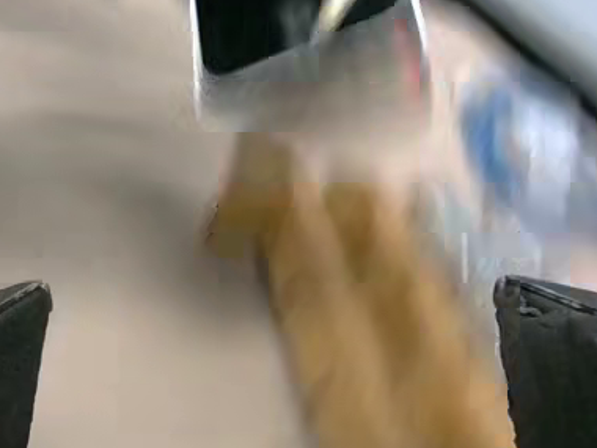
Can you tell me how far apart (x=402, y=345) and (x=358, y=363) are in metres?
0.04

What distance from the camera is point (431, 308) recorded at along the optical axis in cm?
24.4

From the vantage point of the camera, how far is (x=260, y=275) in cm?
27.1

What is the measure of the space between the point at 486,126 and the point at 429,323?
0.915 feet

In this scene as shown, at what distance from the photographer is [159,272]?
0.801 feet

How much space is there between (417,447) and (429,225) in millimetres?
115

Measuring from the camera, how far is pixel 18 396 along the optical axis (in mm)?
82

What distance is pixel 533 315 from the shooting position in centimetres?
9.4

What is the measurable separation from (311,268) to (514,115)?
305 millimetres

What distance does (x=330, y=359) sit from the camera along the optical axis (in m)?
0.21

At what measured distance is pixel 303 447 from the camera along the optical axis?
0.22 m

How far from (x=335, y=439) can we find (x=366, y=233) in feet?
0.31

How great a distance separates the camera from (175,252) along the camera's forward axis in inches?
10.13

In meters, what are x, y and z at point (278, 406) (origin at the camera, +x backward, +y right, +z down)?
(-0.225, -0.007, 0.066)

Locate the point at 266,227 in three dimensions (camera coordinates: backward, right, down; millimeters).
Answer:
(-264, -14, 1)

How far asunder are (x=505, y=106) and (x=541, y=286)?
423 mm

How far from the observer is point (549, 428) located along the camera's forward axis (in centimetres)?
8.7

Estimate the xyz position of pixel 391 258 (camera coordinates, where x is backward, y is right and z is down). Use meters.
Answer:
(-0.248, 0.035, 0.014)
